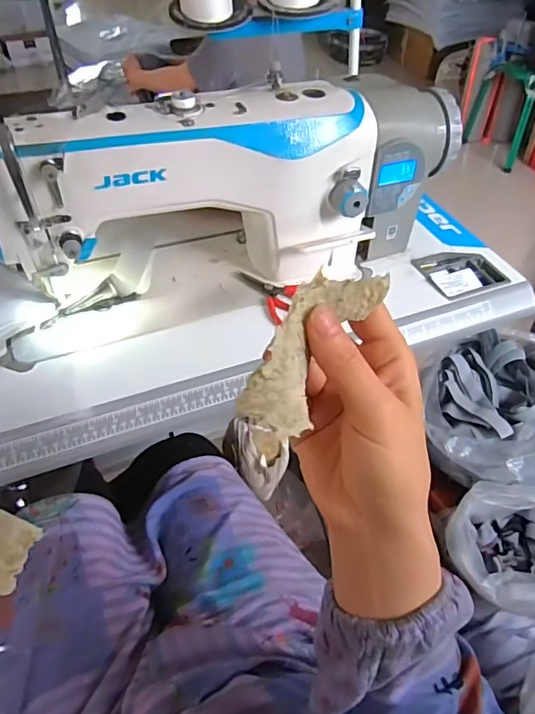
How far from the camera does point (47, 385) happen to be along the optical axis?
1.986 ft

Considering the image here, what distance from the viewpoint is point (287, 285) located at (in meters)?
0.711

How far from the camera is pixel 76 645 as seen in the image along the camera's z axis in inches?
19.79

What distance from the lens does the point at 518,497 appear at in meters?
0.760

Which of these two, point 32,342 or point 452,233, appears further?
point 452,233

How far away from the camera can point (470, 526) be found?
2.424ft

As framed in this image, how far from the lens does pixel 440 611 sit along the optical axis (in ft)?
0.912

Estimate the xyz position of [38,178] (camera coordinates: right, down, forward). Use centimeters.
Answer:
(-22.3, -17.5, 52.5)

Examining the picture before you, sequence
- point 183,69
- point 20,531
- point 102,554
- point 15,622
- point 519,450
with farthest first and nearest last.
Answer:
point 183,69 → point 519,450 → point 102,554 → point 15,622 → point 20,531

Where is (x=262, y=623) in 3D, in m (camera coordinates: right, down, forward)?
(-0.004, 0.269, 0.519)

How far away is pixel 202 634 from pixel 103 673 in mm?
95

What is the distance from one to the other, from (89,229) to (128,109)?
134 millimetres

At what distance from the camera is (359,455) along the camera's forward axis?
0.250 m

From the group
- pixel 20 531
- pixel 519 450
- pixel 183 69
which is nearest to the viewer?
pixel 20 531

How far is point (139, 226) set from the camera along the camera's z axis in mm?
803

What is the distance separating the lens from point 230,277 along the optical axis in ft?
2.415

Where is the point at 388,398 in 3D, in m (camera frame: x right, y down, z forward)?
(0.061, 0.021, 0.251)

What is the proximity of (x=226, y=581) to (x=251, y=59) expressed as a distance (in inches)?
62.29

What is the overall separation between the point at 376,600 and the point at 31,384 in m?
0.470

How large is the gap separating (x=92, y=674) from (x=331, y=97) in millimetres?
661

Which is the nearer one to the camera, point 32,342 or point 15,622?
point 15,622

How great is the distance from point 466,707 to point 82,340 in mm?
547

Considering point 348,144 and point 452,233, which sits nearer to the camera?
point 348,144
